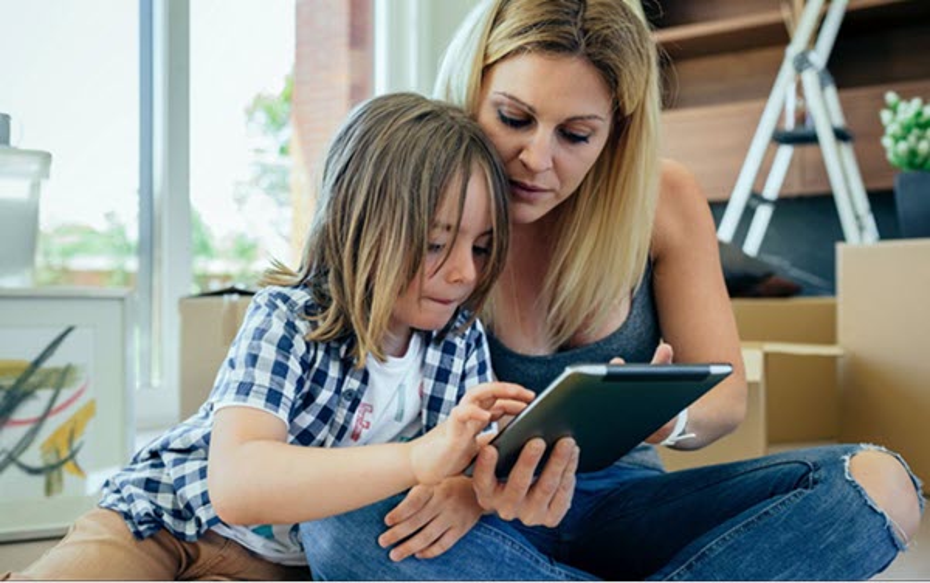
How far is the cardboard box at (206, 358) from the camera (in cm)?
149.4
